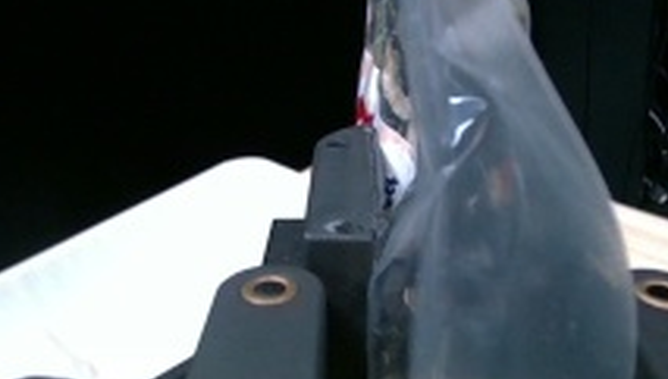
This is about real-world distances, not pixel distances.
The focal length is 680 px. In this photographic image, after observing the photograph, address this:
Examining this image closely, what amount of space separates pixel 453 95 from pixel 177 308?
43.6cm

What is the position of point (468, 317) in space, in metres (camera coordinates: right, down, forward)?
(0.013, 0.012, 0.067)

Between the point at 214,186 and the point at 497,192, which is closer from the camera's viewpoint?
the point at 497,192

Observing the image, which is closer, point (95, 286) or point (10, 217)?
point (95, 286)

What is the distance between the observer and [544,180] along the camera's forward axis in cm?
6.3

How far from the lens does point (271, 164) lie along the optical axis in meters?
0.499

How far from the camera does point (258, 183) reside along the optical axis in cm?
50.1

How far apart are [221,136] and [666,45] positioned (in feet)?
3.079

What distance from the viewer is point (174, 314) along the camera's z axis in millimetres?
474

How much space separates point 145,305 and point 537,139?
430mm

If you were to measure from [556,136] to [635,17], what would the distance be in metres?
1.334

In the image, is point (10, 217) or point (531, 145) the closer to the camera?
point (531, 145)

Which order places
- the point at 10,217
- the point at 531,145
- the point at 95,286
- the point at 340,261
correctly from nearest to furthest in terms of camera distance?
the point at 531,145 → the point at 340,261 → the point at 95,286 → the point at 10,217

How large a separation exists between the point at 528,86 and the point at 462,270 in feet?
0.061

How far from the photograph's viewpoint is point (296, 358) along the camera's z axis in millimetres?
66

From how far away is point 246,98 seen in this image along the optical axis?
4.108 ft

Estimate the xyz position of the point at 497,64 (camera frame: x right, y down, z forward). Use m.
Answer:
(0.016, -0.012, 0.064)

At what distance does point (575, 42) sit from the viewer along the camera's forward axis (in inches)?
52.58

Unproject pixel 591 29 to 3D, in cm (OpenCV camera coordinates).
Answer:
(50.7, -31.5, 130.2)

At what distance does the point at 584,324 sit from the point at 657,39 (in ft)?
4.635

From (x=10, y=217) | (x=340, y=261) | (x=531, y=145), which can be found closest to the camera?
(x=531, y=145)

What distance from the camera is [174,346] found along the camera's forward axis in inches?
18.32

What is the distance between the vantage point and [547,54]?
138.9cm
